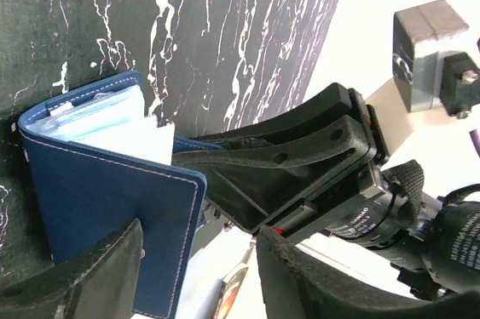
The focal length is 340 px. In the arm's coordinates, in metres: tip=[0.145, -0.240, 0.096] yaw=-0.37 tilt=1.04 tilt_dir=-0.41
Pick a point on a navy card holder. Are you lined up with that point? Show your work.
Navy card holder: at (92, 190)
Going straight down, the gripper lands at: (63, 156)
Error right in the image ≈ -0.016 m (measured in the arm's xy plane; from this camera angle, the point appears right of the landing spot)
Error up in the image ≈ 0.017 m (measured in the arm's xy plane; from this camera angle, the point appears below the landing spot)
Image right, in the arm's axes = (cos(yaw), sin(yaw)) = (cos(-0.37), sin(-0.37)) = (0.932, -0.362)
Image up, in the arm's axes = (-sin(yaw), cos(yaw)) = (0.362, 0.932)
Move = error right · image right + error up · image up = -0.016 · (0.932, -0.362) + 0.017 · (0.362, 0.932) = (-0.009, 0.022) m
New position = tip + move = (0.145, -0.240) + (-0.009, 0.022) = (0.136, -0.218) m
Length of the move = √((-0.009)² + 0.022²) = 0.024 m
Lined up (within 0.02 m)? 0.024 ≥ 0.02, so no
